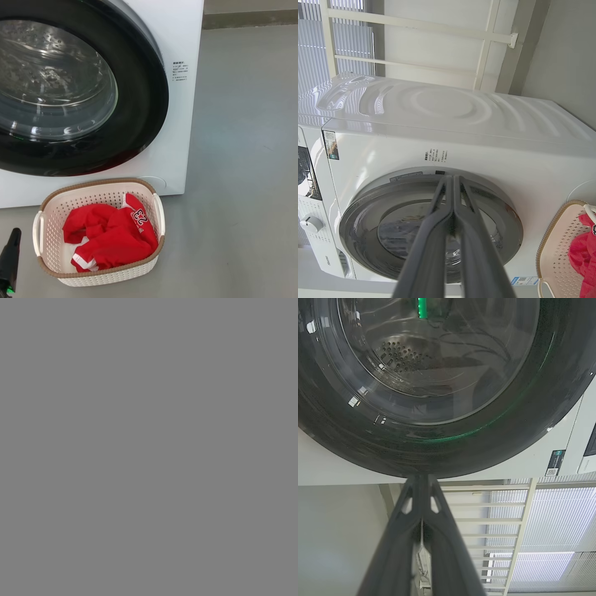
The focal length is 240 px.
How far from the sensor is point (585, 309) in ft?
0.911

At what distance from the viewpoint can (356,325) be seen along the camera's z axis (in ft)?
1.086

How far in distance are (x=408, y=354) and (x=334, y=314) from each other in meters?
0.116

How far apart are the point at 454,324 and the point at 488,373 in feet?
0.275

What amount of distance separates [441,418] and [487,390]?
0.082 meters

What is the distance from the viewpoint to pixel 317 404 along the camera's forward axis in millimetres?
328

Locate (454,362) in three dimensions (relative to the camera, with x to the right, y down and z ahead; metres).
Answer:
(0.011, -0.127, 0.364)

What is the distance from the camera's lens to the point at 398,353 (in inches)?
14.19

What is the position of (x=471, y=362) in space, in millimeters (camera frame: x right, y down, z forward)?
(36, -125, 361)

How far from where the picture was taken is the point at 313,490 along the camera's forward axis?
0.802 metres

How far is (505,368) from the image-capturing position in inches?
13.82

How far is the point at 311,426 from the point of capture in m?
0.340

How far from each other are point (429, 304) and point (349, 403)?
0.589 feet

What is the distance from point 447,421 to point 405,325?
155 millimetres

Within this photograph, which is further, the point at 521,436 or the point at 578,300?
the point at 521,436

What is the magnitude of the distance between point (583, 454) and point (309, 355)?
48.3cm

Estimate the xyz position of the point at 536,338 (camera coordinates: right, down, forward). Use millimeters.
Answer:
(113, -139, 317)

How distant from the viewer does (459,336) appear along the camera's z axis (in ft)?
1.127

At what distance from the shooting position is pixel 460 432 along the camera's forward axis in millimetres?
389
